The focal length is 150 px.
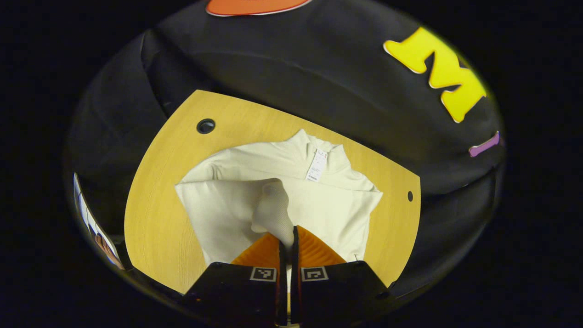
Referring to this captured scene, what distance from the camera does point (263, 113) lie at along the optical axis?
40.6 cm

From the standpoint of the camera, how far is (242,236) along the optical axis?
0.235 m

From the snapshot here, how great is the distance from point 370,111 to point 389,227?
1.373 feet

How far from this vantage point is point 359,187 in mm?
384

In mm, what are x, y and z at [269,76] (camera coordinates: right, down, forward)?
(-50, -232, 282)

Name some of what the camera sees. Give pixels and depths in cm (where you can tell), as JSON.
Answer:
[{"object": "cream long-sleeved garment", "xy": [338, 210], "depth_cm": 33.9}, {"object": "wooden table", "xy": [155, 205]}]

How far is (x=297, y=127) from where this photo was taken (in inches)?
16.40

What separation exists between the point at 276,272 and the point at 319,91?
0.359m

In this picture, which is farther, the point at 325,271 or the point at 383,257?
the point at 383,257

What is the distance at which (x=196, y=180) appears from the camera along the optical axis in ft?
0.888

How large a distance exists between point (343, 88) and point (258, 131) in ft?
0.811

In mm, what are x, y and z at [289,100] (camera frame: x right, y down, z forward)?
(-6, -186, 350)

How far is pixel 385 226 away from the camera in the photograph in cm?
36.8

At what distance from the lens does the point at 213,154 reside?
30.8cm

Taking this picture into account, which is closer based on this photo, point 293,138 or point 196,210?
point 196,210

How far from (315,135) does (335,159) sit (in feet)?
0.326

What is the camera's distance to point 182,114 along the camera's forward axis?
0.332m
